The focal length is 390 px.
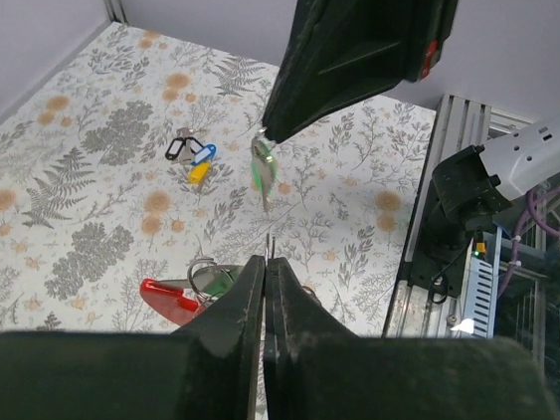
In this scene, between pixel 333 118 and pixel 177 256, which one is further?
pixel 333 118

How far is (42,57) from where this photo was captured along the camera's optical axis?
0.74m

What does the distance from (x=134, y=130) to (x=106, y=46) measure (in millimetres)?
261

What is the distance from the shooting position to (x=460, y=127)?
704 mm

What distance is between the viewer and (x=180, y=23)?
33.08 inches

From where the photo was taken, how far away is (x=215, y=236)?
0.56 m

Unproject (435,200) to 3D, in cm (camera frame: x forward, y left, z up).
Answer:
(59.9, -23.9, 1.4)

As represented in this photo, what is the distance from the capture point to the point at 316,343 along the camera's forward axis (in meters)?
0.03

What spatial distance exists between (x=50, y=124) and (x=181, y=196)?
0.29 m

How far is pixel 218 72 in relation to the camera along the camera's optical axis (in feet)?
2.49

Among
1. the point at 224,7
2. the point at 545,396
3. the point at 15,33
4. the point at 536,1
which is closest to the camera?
the point at 545,396

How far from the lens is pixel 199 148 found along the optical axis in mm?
646

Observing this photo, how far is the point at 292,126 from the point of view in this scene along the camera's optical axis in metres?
0.20

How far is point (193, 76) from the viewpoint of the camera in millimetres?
749

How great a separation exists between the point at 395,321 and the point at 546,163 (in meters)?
0.25

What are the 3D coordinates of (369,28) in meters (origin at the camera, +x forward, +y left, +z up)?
(0.194, -0.045, 0.090)

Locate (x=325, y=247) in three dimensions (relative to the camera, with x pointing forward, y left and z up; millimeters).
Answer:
(559, -66, -54)

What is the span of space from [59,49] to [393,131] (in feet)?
2.21

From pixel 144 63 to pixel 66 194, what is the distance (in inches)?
12.94

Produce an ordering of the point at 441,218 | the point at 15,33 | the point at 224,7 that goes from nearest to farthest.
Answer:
the point at 441,218 → the point at 15,33 → the point at 224,7

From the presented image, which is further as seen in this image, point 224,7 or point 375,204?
point 224,7

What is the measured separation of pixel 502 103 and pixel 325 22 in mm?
688

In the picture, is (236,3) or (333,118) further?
(236,3)
